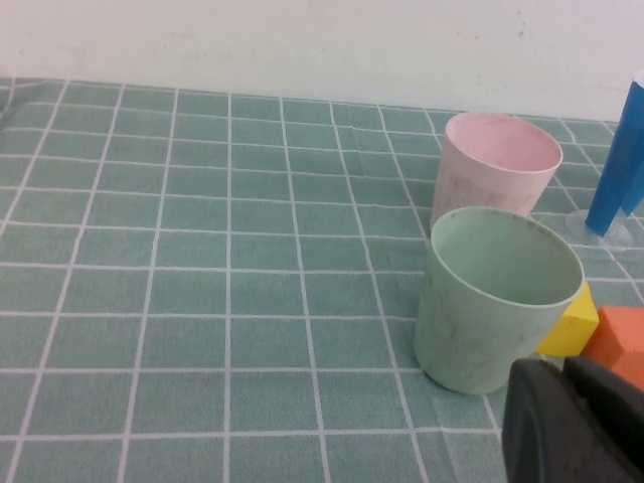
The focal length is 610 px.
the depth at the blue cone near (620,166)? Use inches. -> 18.1
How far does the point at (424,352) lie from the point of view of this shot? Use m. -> 0.363
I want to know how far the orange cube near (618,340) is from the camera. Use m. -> 0.358
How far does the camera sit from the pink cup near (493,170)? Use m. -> 0.401
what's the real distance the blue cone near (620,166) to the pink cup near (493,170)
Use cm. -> 12.4
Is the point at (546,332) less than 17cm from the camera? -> no
